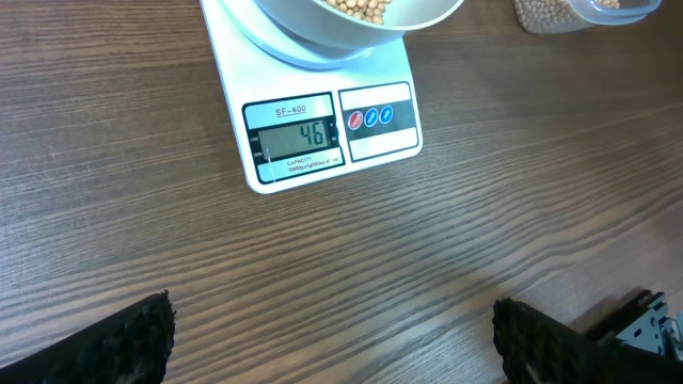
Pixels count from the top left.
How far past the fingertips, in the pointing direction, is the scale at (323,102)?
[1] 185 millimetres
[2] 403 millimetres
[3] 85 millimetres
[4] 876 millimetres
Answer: 1
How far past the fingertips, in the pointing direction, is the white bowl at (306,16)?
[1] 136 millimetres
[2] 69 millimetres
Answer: 1
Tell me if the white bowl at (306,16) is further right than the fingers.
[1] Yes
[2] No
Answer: 2
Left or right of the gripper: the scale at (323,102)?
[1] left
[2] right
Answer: 1
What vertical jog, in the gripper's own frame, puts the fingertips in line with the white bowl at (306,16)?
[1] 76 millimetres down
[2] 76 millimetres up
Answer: 2
